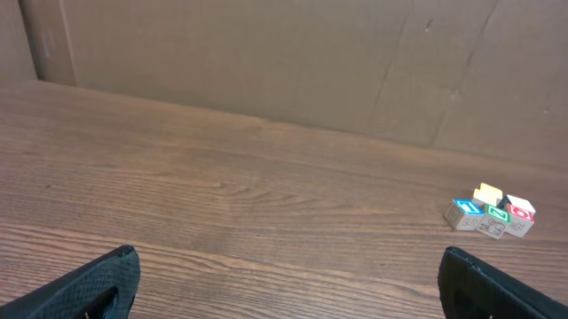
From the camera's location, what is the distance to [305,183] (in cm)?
43.0

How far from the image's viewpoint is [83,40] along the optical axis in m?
0.577

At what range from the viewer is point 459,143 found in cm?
62.3

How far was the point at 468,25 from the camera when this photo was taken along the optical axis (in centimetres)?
50.9

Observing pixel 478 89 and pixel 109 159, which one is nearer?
pixel 109 159

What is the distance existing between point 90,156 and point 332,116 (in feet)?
1.437

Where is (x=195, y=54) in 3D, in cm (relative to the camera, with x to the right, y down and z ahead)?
(-17.8, -21.1, 57.2)

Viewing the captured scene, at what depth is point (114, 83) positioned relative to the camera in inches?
24.35

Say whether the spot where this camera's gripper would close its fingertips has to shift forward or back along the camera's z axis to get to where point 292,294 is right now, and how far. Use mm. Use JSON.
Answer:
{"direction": "forward", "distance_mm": 173}

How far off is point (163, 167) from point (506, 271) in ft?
1.496

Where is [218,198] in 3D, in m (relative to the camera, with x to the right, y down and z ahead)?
(-0.085, 0.050, 0.370)

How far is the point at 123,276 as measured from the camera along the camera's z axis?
80mm

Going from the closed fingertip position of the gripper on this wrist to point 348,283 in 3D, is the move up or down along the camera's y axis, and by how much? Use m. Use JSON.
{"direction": "down", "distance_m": 0.090}

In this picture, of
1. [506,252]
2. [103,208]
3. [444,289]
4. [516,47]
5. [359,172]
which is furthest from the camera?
[516,47]

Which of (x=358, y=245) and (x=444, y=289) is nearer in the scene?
(x=444, y=289)

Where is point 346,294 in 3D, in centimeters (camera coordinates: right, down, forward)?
(5.9, 13.0, 27.7)

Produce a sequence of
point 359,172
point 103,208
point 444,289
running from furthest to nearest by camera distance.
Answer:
point 359,172 > point 103,208 > point 444,289

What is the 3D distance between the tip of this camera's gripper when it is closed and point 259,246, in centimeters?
22.6

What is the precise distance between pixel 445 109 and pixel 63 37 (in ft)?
2.604

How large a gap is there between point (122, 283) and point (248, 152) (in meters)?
0.407

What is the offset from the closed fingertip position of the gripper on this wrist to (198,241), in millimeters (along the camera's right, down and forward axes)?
(-91, 52, 210)

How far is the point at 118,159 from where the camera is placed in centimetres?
41.0

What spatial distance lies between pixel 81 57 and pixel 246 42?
355 mm

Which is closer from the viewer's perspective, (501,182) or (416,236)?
(416,236)

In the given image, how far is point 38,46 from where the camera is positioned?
592 millimetres

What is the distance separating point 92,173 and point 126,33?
33.4cm

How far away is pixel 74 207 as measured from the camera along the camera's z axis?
31.8cm
